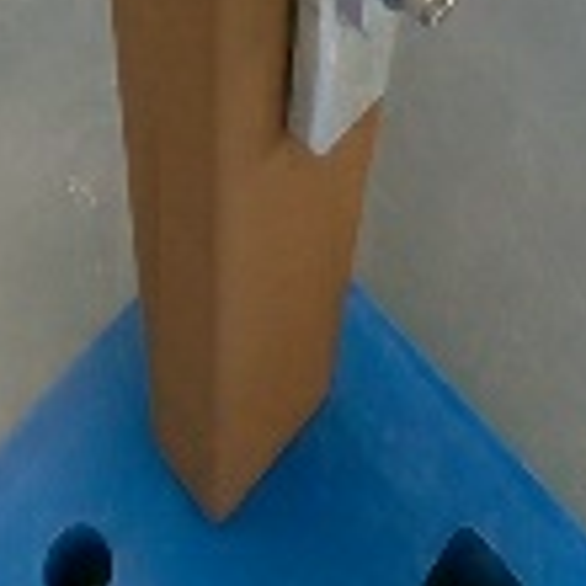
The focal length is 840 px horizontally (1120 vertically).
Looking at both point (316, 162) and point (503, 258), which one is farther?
point (503, 258)

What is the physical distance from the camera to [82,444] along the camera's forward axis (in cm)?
24.2

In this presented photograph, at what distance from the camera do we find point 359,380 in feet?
0.852

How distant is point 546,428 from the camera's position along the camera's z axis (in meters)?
0.316

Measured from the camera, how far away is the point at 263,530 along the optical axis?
0.784 feet

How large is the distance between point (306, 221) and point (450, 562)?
117 millimetres

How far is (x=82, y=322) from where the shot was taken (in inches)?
12.27

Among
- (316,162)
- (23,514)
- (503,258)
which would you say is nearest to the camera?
(316,162)

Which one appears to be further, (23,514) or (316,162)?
(23,514)

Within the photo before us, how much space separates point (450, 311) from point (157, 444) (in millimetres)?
137

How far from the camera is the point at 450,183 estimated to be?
353 mm

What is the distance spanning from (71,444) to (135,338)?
0.103 ft

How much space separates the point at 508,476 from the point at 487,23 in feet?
0.636

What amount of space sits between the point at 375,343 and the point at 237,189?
123mm

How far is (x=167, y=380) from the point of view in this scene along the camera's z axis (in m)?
0.208

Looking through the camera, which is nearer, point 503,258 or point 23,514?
point 23,514

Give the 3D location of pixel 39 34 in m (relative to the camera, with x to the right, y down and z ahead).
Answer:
(-0.113, -0.087, 0.362)

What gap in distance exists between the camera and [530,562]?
0.244 m

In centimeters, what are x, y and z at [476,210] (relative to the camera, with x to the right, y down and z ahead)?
(7.5, -2.6, 35.0)

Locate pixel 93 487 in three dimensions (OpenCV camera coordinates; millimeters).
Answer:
(-57, 41, 238)

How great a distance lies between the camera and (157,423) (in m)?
0.230

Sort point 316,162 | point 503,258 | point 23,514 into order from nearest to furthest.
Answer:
point 316,162, point 23,514, point 503,258

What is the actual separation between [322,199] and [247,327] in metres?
0.026
